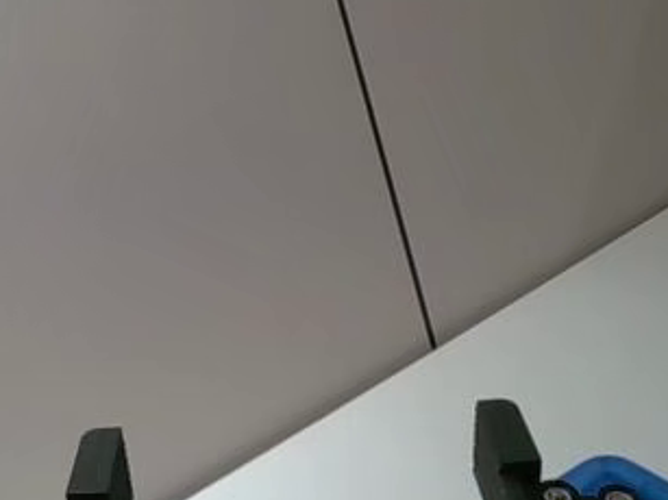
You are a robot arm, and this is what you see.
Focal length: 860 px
### how far away is the spot at <236, 183> from the camera in this shot
(in inches)
approx. 20.4 inches

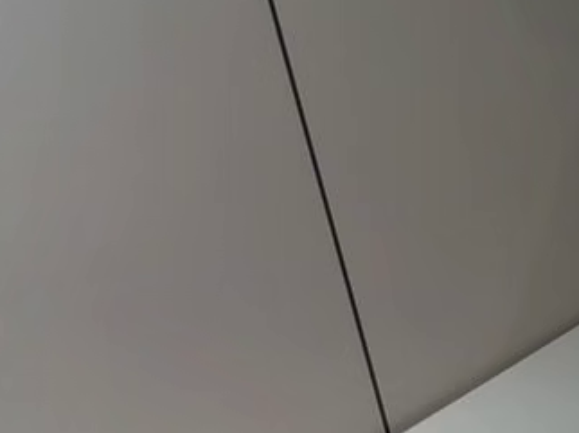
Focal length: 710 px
### how far away is the spot at <195, 11> from the camera in this shot
(in inches)
approx. 19.3 inches

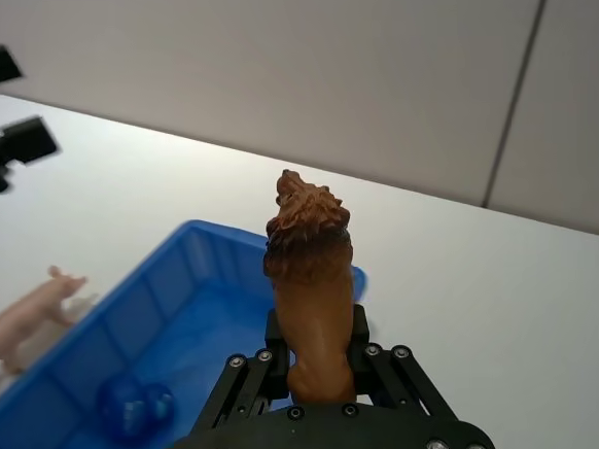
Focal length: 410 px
### how far away is the spot at <227, 287> from the camera in this shot
(in inches)
approx. 15.9 inches

